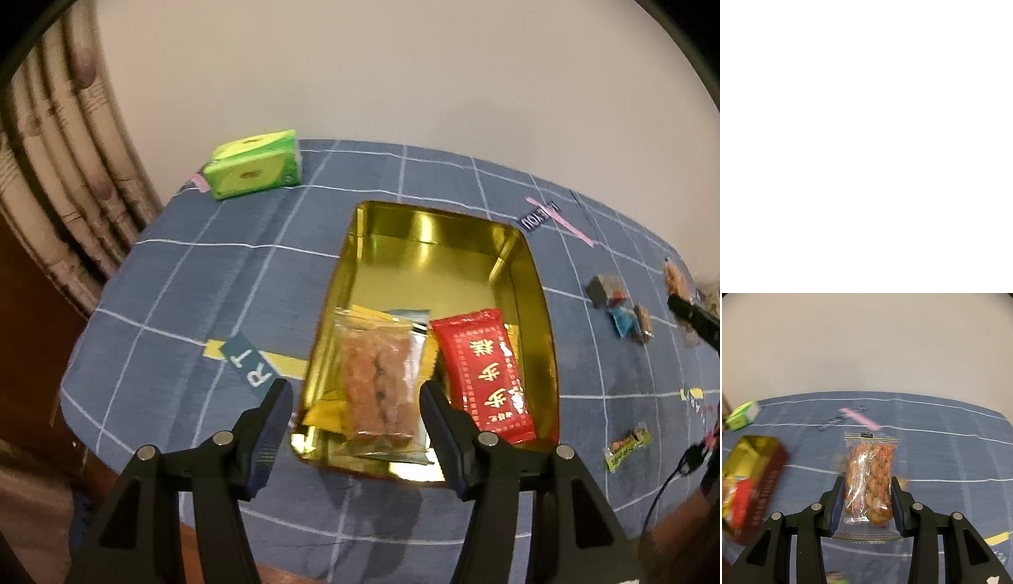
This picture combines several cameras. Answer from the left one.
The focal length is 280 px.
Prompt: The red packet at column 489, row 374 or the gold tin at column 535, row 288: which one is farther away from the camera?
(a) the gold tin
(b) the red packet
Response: a

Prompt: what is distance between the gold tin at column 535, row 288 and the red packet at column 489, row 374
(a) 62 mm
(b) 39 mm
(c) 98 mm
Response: c

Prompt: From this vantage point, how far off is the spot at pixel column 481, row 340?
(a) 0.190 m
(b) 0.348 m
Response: a

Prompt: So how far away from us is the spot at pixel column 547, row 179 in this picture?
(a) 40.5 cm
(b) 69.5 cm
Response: a

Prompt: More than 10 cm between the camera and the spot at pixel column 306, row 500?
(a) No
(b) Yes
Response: b

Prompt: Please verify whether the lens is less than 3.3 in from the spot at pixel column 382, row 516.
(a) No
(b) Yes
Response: a

